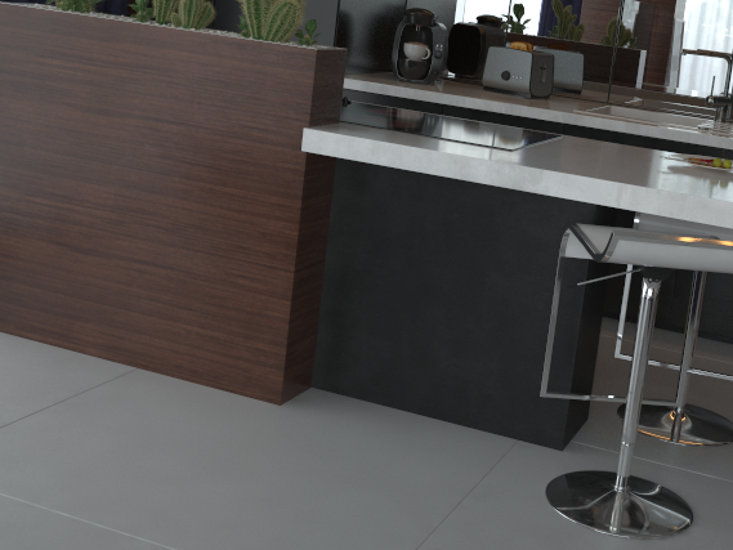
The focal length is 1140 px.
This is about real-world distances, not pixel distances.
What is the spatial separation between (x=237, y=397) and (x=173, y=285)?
0.36 metres

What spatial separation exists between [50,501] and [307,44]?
1.29 metres

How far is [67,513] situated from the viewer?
97.4 inches

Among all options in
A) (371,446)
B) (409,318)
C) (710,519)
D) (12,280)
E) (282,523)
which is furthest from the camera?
(12,280)

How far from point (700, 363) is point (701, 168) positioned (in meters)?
1.05

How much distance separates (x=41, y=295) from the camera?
3429mm

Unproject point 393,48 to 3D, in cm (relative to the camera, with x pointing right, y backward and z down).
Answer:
(11, -467, -94)

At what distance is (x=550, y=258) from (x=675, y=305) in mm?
1408

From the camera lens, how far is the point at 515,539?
2.52 m

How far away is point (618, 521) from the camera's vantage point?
103 inches

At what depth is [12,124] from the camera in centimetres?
337

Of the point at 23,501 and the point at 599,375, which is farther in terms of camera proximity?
the point at 599,375

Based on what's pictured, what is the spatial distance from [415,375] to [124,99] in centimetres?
110

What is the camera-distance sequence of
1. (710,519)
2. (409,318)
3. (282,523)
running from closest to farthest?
(282,523) < (710,519) < (409,318)

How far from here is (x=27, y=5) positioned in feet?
10.8

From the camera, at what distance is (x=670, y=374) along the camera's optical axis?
147 inches

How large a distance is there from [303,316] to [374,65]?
6.74 ft

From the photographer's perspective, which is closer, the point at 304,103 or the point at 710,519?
the point at 710,519

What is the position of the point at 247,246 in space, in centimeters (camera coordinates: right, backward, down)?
(-32, -310, -8)

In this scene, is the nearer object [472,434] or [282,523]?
[282,523]

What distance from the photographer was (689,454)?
308 cm

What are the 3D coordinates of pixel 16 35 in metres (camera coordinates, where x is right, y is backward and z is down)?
(-1.00, -3.30, -0.69)

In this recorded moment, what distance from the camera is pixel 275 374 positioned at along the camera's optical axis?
3140 millimetres
